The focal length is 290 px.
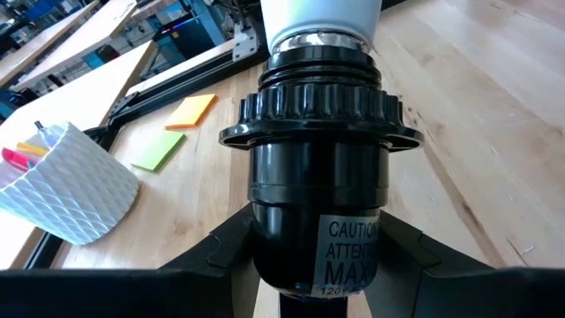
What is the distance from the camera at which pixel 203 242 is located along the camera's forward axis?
6.9cm

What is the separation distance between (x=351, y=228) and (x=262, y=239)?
0.023m

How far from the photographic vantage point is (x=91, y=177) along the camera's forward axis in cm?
34.5

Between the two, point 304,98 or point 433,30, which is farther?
point 433,30

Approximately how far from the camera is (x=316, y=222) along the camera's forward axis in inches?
2.68

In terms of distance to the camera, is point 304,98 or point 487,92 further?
point 487,92

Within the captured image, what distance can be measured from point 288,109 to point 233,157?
1.046 feet

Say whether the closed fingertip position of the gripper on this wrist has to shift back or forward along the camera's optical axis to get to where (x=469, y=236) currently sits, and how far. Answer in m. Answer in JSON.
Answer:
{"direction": "forward", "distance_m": 0.099}

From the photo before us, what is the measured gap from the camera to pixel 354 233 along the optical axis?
2.74 inches

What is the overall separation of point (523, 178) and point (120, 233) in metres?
0.432

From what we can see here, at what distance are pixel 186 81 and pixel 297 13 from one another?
0.534 metres

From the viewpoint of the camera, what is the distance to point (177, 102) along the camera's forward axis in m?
0.560

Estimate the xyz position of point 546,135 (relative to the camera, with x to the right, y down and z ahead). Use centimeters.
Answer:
(21.7, -2.1, 23.4)

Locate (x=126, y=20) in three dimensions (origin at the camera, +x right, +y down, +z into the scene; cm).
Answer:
(-103.7, -92.2, 186.0)

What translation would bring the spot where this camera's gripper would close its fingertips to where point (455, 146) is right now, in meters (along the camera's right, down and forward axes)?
(0.146, -0.033, 0.151)

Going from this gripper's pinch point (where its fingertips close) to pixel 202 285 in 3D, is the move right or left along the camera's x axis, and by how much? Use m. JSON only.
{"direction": "left", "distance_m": 0.023}

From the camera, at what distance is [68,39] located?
231.6cm

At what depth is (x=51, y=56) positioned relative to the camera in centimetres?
207.4

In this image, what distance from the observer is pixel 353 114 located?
0.218 feet

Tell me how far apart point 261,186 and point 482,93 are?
306 mm

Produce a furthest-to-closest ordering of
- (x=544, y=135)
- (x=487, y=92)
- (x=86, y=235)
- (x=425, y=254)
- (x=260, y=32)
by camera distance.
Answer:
1. (x=260, y=32)
2. (x=86, y=235)
3. (x=487, y=92)
4. (x=544, y=135)
5. (x=425, y=254)

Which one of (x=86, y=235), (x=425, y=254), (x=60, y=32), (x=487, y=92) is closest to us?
(x=425, y=254)

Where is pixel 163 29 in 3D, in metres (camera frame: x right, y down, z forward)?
(-0.943, -1.028, 2.218)

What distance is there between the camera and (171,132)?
0.480 meters

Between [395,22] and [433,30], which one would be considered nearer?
[433,30]

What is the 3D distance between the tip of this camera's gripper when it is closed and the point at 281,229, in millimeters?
40
